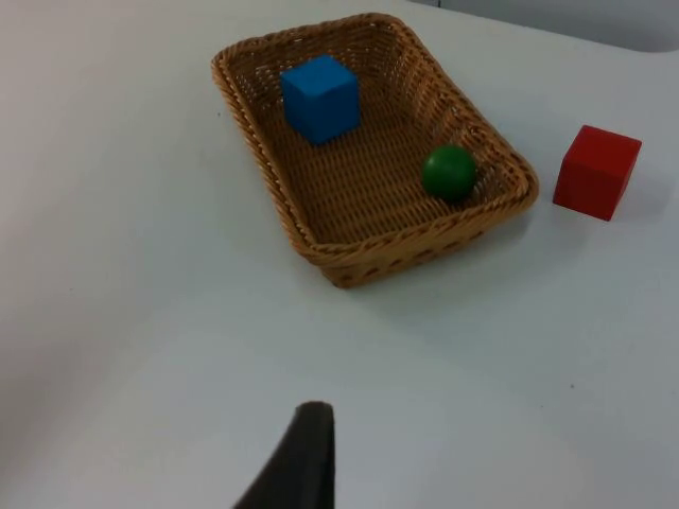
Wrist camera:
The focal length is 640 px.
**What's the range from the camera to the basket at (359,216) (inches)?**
approx. 20.6 inches

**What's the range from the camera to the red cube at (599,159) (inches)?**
approx. 19.5 inches

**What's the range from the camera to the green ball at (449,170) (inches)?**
approx. 19.8 inches

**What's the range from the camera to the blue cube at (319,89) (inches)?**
approx. 21.6 inches

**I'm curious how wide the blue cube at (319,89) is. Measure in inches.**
approx. 2.9 inches

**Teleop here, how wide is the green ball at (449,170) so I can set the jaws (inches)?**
approx. 1.6 inches

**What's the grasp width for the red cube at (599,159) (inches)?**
approx. 1.9 inches

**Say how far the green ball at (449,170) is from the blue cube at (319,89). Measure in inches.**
approx. 5.3 inches

